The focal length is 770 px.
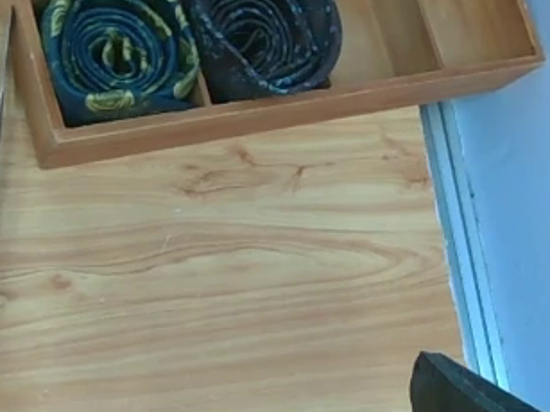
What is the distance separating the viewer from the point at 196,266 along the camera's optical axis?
1.486ft

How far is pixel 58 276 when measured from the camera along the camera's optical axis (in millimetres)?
416

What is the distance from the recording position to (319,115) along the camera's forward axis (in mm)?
504

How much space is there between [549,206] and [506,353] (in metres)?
0.115

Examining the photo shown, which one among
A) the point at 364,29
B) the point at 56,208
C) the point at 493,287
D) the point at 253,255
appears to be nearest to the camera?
the point at 56,208

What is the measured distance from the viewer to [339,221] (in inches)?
19.84

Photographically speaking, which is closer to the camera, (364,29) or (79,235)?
(79,235)

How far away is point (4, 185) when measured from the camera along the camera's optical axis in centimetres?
41.8

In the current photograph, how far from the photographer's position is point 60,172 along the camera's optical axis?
1.423 feet

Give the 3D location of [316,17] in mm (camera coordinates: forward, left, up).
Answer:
(459, -23, 108)

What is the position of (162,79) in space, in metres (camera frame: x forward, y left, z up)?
(0.424, 0.062, 0.068)

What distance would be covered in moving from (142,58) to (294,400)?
217 millimetres

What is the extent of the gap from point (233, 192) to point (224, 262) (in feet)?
0.148

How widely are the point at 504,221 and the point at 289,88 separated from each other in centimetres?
23.5

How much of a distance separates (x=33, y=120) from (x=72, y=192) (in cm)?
4.5

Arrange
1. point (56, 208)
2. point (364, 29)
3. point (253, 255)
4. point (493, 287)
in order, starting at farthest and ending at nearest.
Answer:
point (493, 287) → point (364, 29) → point (253, 255) → point (56, 208)

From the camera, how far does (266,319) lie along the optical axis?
0.463 meters

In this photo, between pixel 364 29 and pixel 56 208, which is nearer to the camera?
pixel 56 208

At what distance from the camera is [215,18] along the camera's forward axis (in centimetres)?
43.7

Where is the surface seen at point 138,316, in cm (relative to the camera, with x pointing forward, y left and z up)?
(43.0, 7.8, -6.3)

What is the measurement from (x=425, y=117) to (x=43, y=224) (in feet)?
0.964

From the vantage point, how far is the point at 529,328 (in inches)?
22.49
